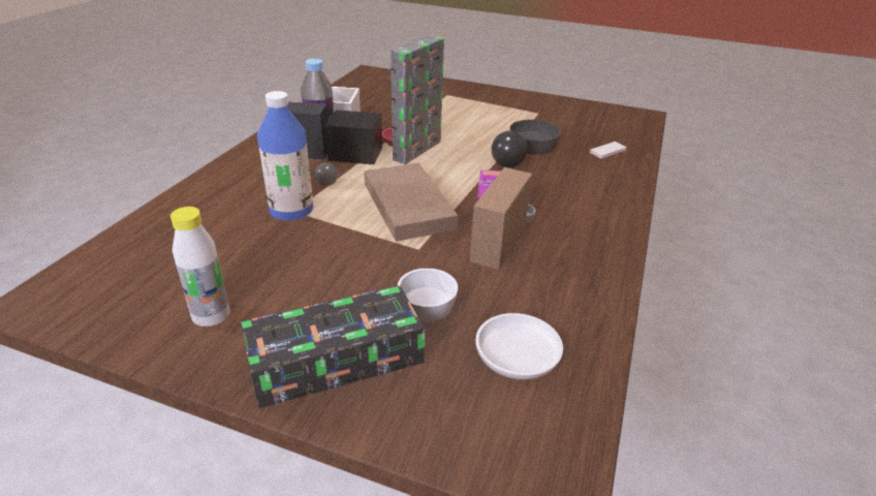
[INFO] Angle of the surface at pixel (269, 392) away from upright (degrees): 0 deg
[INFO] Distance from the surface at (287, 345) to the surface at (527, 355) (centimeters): 27 centimetres
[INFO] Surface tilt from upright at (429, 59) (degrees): 0 deg
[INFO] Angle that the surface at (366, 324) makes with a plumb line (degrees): 90 deg
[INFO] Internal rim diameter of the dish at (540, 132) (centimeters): 10 centimetres
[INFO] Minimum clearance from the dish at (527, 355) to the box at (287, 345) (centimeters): 6 centimetres
